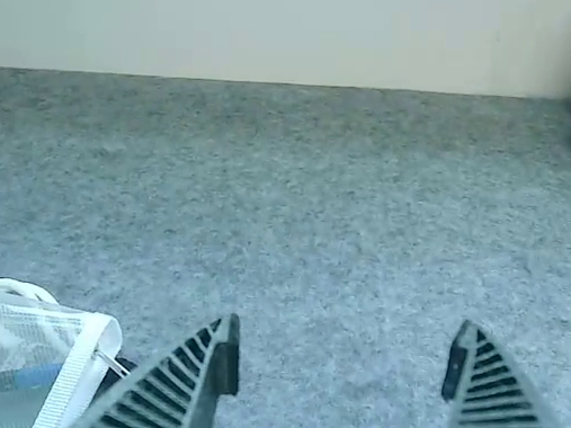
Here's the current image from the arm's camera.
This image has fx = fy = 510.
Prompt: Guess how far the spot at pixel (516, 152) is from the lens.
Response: I'd estimate 17.4 in.

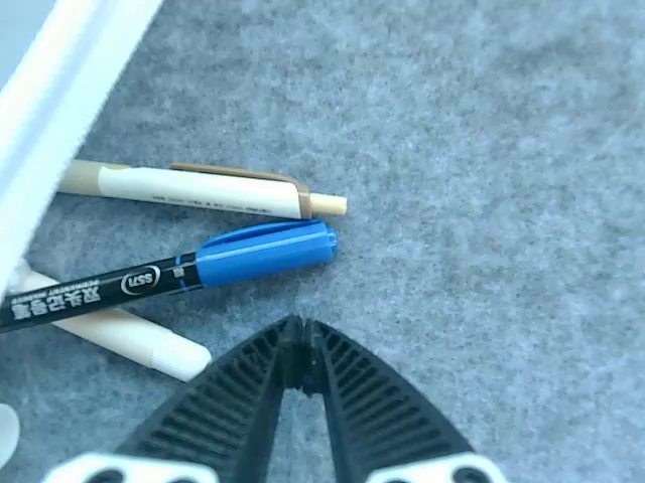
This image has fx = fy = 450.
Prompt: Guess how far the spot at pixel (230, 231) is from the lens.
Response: I'd estimate 5.6 in.

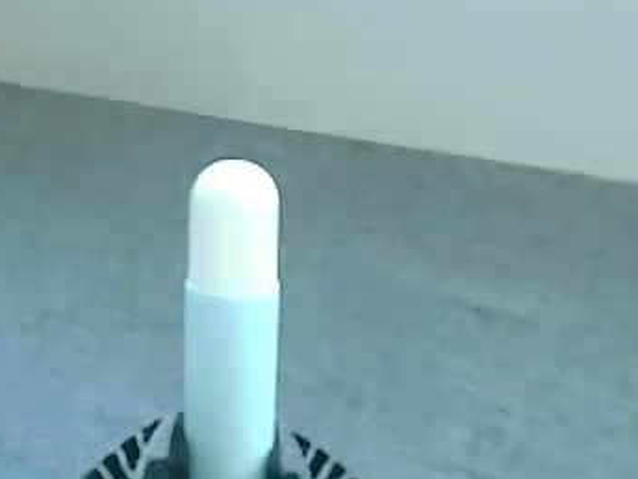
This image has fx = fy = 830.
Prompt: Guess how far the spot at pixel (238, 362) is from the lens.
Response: I'd estimate 4.3 in.

